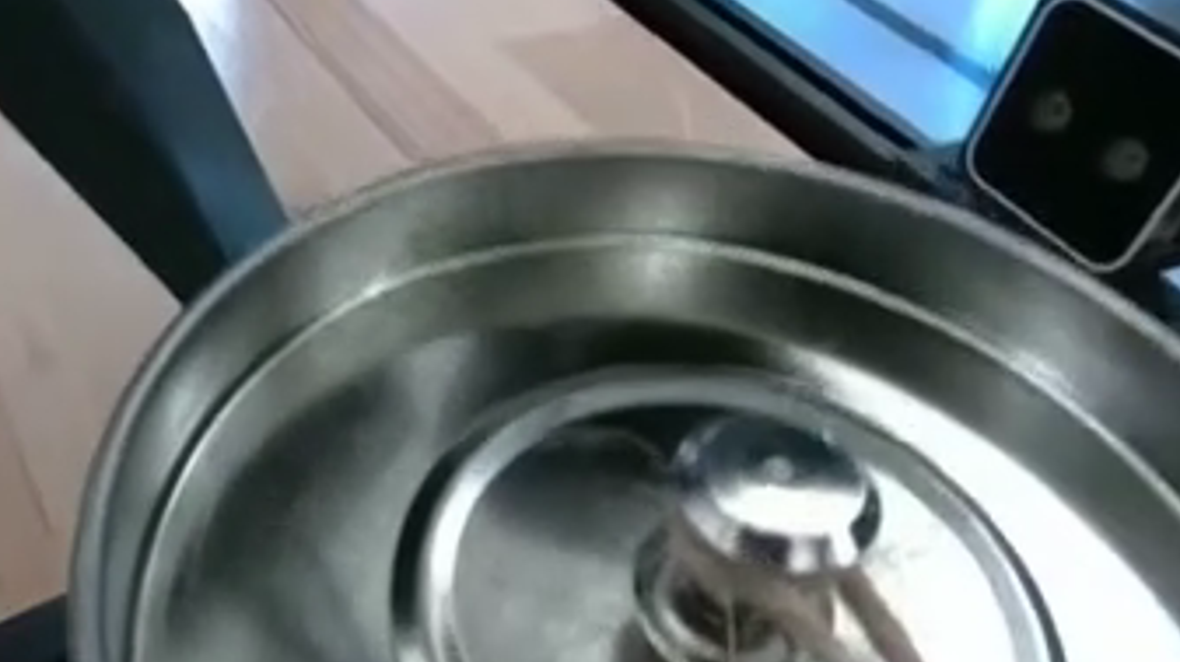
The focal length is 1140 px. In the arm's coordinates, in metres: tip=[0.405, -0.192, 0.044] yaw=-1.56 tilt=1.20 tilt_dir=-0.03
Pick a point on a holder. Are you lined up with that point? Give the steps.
Holder: at (768, 576)
Going straight down, the gripper lands at: (601, 609)
Gap right in the picture ≈ 0.005 m
Gap up in the picture ≈ -0.020 m (as if seen from straight overhead; perspective puts the point's pixel above the landing spot)
Picture right, in the arm's axes = (cos(yaw), sin(yaw)) = (cos(-1.56), sin(-1.56)) = (0.011, -1.000)
Picture up, in the arm's axes = (-sin(yaw), cos(yaw)) = (1.000, 0.011)
Move = gap right × picture right + gap up × picture up = 0.005 × (0.011, -1.000) + (-0.020) × (1.000, 0.011) = (-0.020, -0.005) m
Target = tip + move = (0.405, -0.192) + (-0.020, -0.005) = (0.385, -0.197) m
Distance to move = √((-0.020)² + (-0.005)²) = 0.021 m
Lined up (within 0.02 m)? 0.021 ≥ 0.02, so no
